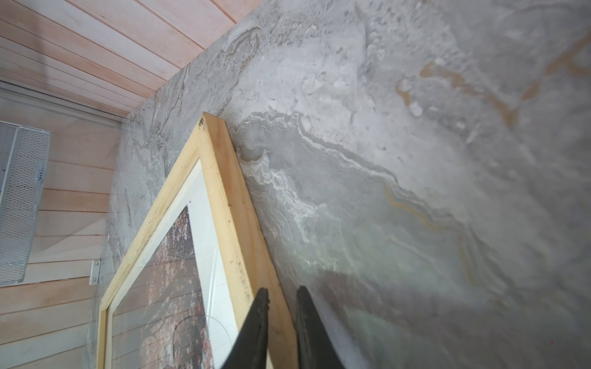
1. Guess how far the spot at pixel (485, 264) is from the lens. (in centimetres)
6.3 centimetres
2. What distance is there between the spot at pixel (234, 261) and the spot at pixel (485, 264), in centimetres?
10.7 centimetres
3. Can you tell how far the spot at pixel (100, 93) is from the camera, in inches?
18.5 inches
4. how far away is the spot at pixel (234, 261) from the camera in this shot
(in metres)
0.119 metres
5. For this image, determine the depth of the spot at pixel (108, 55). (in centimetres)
30.7 centimetres
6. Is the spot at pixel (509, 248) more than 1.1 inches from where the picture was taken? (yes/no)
yes
